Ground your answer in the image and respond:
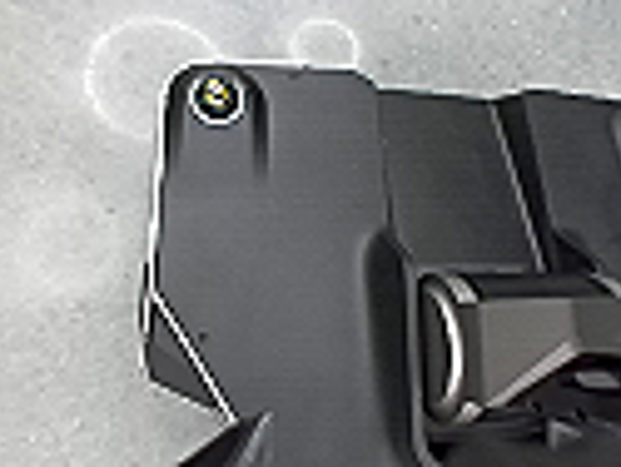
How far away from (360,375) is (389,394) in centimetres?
3.1

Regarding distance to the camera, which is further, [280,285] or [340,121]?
[340,121]

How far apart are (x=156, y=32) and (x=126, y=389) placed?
1.910ft

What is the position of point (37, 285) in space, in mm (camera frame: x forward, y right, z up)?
(690, -405, -78)

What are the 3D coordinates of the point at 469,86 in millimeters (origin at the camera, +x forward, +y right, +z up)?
(881, 317, 292)

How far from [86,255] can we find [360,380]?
1.650ft

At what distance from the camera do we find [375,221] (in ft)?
1.491

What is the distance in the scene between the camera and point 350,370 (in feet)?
1.333

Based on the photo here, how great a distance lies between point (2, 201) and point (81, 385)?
0.304 meters

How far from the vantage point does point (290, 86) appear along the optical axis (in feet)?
1.596

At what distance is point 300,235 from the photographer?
0.441 metres

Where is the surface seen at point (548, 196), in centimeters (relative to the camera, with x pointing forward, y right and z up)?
(50.8, 27.6, 4.3)

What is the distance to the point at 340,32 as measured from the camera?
2.786 feet

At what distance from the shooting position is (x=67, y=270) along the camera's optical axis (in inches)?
27.66

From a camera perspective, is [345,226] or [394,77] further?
[394,77]

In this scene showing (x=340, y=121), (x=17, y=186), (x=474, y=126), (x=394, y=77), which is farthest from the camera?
(x=394, y=77)

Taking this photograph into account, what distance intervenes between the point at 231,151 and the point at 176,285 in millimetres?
143

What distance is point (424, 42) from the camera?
88.0 cm

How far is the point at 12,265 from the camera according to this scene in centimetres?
69.1

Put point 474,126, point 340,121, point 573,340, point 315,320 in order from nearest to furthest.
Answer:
1. point 573,340
2. point 315,320
3. point 340,121
4. point 474,126

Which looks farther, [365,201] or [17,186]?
[17,186]

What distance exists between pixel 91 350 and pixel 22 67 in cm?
45.7

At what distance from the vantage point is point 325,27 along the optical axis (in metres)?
0.845
